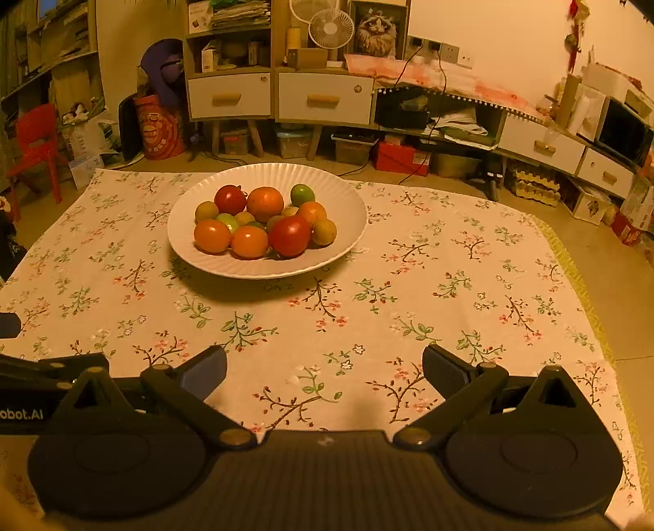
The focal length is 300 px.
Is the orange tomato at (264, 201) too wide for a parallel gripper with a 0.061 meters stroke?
Nope

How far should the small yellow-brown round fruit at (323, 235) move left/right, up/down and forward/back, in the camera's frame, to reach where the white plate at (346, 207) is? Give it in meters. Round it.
Right 0.03 meters / up 0.04 meters / forward 0.05 meters

